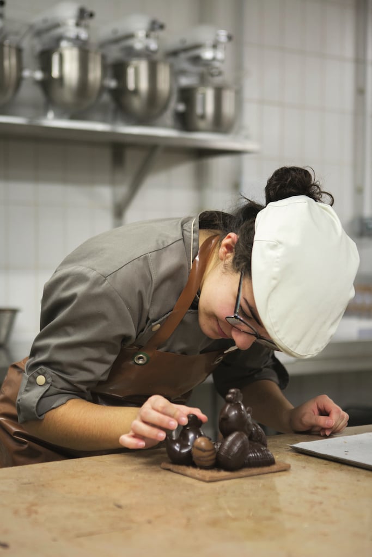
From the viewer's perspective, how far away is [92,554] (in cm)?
79

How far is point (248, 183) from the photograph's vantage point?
3387 mm

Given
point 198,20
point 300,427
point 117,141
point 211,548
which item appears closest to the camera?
point 211,548

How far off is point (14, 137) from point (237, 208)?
1624 mm

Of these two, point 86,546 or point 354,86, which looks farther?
point 354,86

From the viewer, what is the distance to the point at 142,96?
261 centimetres

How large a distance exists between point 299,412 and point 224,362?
9.7 inches

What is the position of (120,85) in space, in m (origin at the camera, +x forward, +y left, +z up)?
(2.64, 0.26, 0.76)

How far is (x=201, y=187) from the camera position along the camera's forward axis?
3.25 m

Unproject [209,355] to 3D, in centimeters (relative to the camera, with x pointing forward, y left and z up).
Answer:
(150, -5, -17)

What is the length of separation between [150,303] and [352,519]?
595 millimetres

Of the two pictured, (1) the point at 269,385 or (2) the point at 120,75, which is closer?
(1) the point at 269,385

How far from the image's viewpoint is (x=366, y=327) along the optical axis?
3.36 m

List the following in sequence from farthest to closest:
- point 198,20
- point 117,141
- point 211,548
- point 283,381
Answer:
point 198,20
point 117,141
point 283,381
point 211,548

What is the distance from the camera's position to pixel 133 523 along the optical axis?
2.88ft

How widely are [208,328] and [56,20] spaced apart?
1.56 metres

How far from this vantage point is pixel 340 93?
3.65 metres

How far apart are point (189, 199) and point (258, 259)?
210 cm

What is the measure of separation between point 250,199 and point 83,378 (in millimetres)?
519

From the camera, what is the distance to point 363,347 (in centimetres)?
285

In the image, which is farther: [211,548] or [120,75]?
[120,75]

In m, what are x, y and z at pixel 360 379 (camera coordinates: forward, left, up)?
(3.64, -0.94, -0.55)

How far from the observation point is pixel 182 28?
318 centimetres
